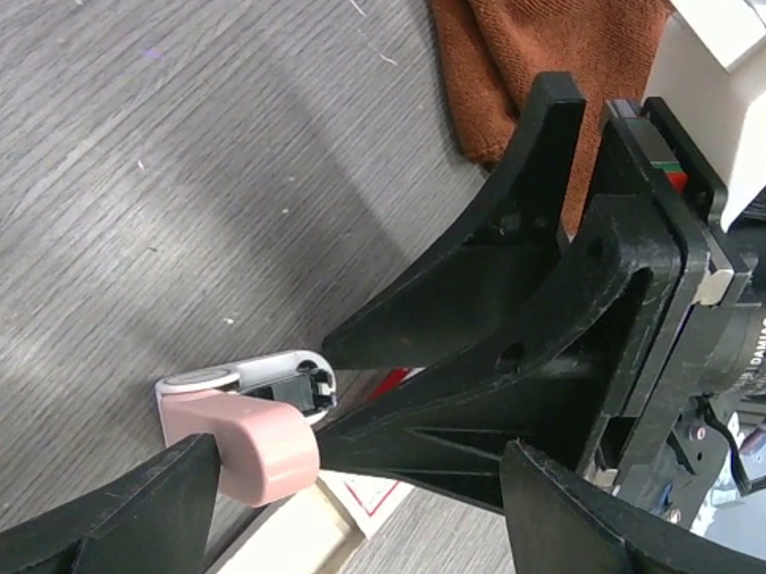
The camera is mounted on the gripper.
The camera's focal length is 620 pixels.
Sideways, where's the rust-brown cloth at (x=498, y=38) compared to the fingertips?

It's 5.2 cm right.

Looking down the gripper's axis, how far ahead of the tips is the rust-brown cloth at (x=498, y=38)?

17.1 cm more.

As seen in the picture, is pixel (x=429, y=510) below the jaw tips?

Yes.

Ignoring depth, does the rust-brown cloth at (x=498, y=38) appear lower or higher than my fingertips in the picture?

The rust-brown cloth at (x=498, y=38) is higher in the picture.

